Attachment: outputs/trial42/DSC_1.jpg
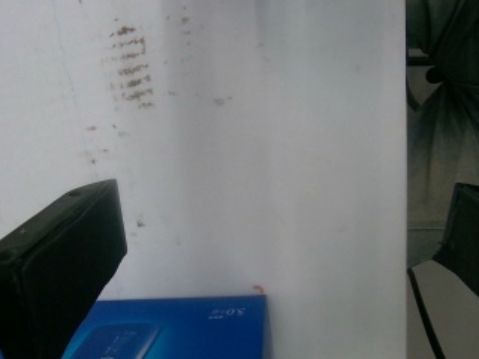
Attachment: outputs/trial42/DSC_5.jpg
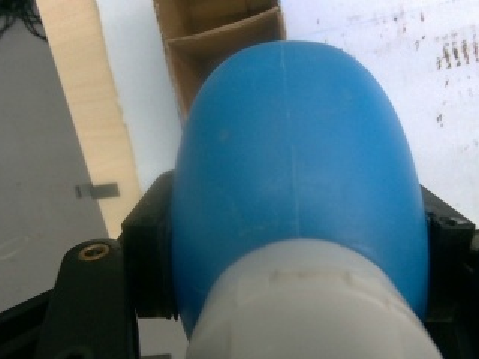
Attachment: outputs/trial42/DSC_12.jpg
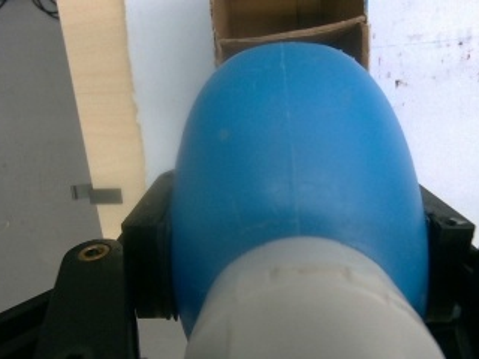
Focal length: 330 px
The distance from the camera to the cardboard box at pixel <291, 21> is 35.3 centimeters.
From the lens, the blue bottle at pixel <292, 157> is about 7.0 centimeters away.
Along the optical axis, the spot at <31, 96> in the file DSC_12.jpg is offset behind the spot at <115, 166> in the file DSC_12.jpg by 61.9 centimeters.
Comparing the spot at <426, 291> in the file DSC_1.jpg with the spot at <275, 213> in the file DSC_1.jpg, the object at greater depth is the spot at <426, 291> in the file DSC_1.jpg.
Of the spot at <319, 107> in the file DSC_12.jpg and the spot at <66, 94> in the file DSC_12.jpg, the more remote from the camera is the spot at <66, 94> in the file DSC_12.jpg.
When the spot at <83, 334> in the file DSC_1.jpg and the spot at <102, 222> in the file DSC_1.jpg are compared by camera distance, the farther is the spot at <83, 334> in the file DSC_1.jpg.
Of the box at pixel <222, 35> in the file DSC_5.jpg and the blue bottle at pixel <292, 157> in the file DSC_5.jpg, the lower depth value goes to the blue bottle.
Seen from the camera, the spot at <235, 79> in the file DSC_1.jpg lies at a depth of 28.8 centimeters.
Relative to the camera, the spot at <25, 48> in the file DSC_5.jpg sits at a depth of 107.4 centimeters.
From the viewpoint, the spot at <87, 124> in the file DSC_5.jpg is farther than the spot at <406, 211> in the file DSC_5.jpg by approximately 39.4 centimeters.
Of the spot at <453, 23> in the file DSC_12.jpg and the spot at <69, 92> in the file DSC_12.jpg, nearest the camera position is the spot at <453, 23> in the file DSC_12.jpg.
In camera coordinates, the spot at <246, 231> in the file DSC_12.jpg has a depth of 6.8 centimeters.
